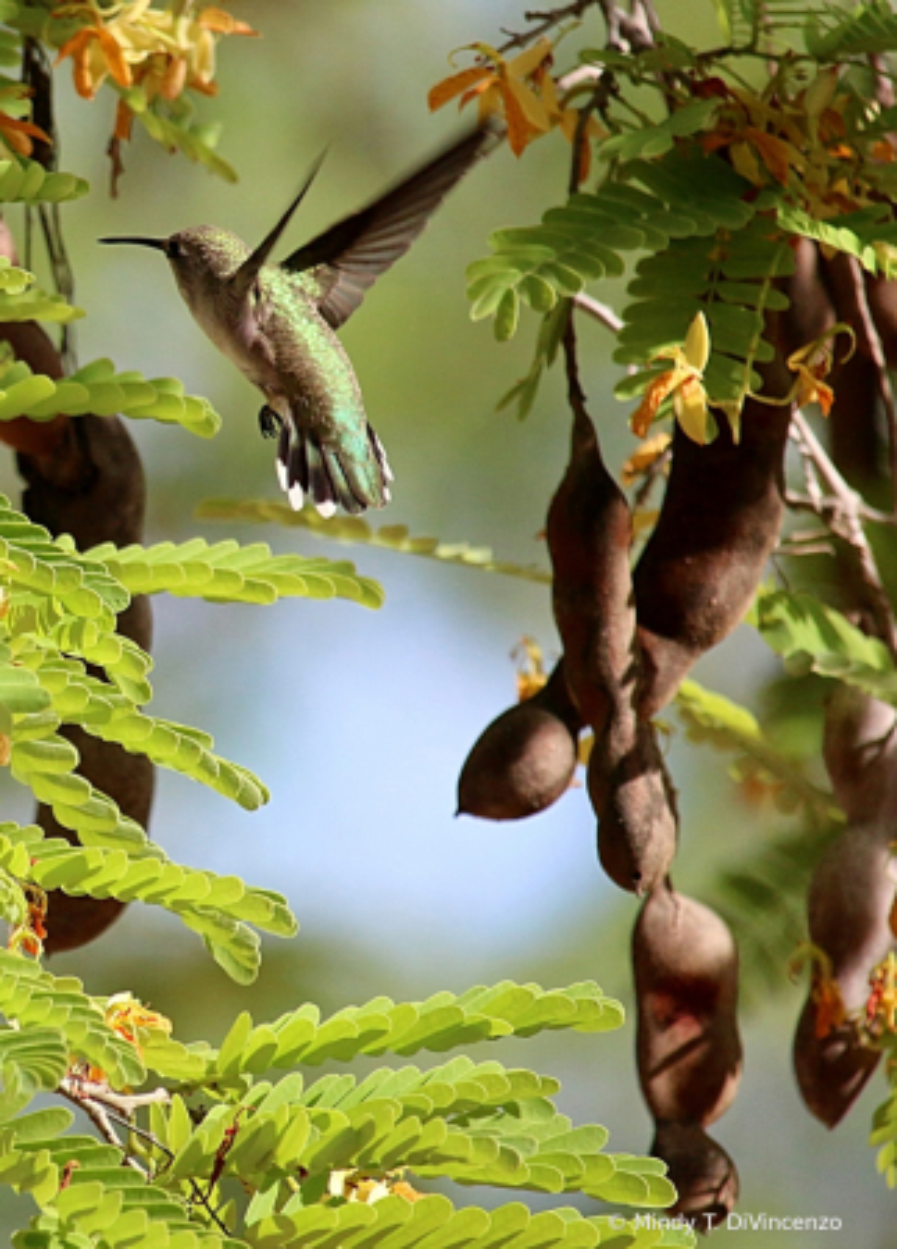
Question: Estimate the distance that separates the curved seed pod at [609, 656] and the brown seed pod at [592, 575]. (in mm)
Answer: approx. 19 millimetres

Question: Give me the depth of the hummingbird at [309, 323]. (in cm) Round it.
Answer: approx. 62 centimetres

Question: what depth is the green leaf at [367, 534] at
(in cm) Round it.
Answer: approx. 70 centimetres

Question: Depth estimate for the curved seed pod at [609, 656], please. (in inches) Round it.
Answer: approx. 23 inches

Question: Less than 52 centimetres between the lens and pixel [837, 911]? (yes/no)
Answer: no

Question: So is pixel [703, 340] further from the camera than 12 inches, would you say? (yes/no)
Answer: yes

